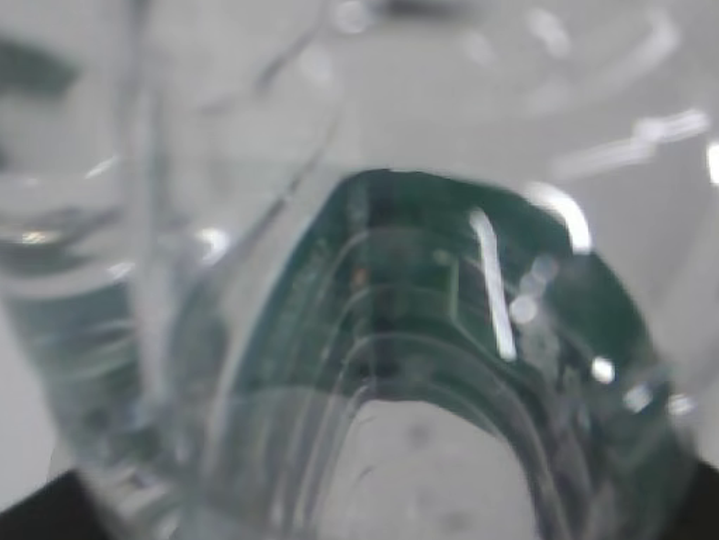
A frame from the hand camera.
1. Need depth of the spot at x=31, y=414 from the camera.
38.7 cm
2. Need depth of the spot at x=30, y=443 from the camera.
39.1 cm
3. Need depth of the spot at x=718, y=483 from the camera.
7.6 cm
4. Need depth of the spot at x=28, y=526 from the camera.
7.1 cm
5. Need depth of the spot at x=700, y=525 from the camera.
6.8 cm
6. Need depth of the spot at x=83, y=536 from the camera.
6.9 cm
